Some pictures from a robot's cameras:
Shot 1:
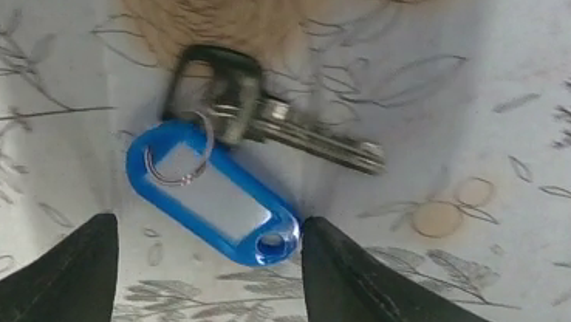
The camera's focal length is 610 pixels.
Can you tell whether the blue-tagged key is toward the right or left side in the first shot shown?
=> left
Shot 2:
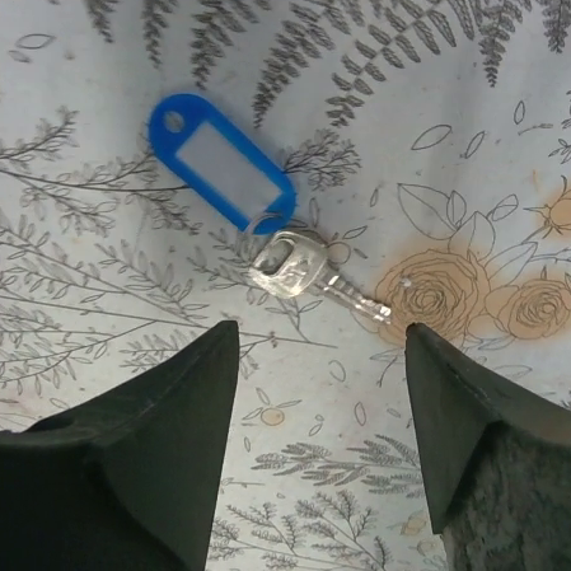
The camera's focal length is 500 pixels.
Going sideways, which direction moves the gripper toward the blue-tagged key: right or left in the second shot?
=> left
